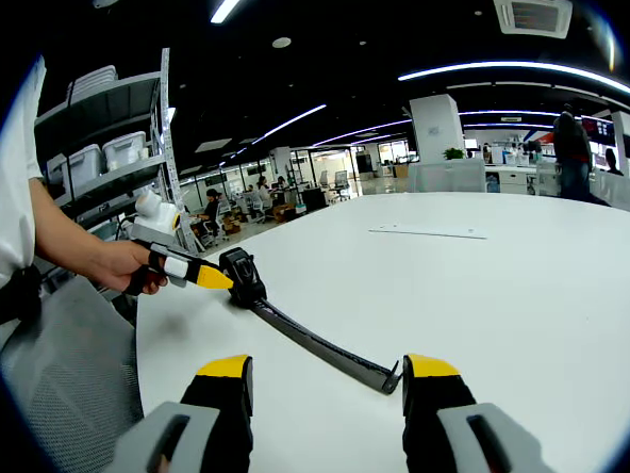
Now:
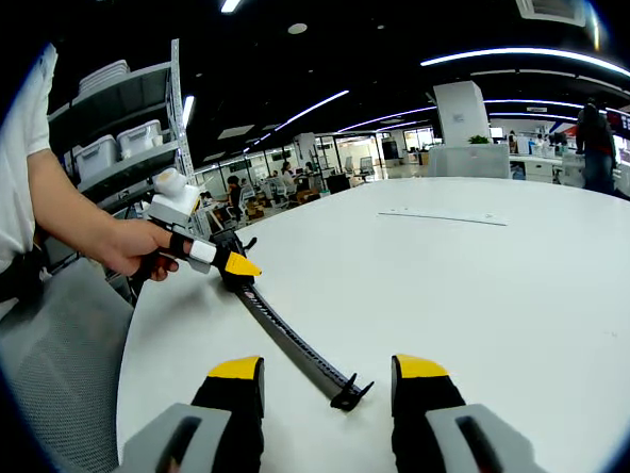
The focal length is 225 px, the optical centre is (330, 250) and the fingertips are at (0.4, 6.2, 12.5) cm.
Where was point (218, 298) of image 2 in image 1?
[230, 312]
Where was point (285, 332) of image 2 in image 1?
[313, 339]
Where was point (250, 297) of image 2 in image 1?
[264, 308]
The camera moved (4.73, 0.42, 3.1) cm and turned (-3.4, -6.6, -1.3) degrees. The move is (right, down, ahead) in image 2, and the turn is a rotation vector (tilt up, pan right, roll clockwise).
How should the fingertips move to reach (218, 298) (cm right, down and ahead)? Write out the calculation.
Same point in image 1: (230, 312)
Lens distortion: large, but it mostly cancels out here
Without the rotation = (230, 312) rotated by (3.4, 6.6, 1.3) degrees = (260, 294)
Shift in x = 260 − 218 = 42 px
Pixels from centre = 260 − 330 = -70 px
Depth = (focal length × move right − pixels from centre × move ahead) ÷ shift = (225 × 4.73 − (-70) × 3.1) ÷ 42 = (1064.25 − (-217)) ÷ 42 = 1281.25 ÷ 42 = 30.5 cm
Right of the camera ≈ -16.8 cm
Down from the camera ≈ 7.2 cm
Offset = (right, down, depth) − fingertips = (-16.8, 7.2, 30.5) − (0.4, 6.2, 12.5) = (-17.2, 1.0, 18.0) cm
Between the fingers? no
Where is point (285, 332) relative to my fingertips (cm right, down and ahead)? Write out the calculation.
Same point in image 1: (313, 339)
Lens distortion: small
Without the rotation = (313, 339) rotated by (3.4, 6.6, 1.3) degrees = (337, 324)
Shift in x = 337 − 285 = 52 px
Pixels from centre = 337 − 330 = 7 px
Depth = (focal length × move right − pixels from centre × move ahead) ÷ shift = (225 × 4.73 − 7 × 3.1) ÷ 52 = (1064.25 − 21.7) ÷ 52 = 1042.55 ÷ 52 = 20.0 cm
Right of the camera ≈ -4.2 cm
Down from the camera ≈ 7.8 cm
Offset = (right, down, depth) − fingertips = (-4.2, 7.8, 20.0) − (0.4, 6.2, 12.5) = (-4.6, 1.6, 7.5) cm
Between the fingers? no
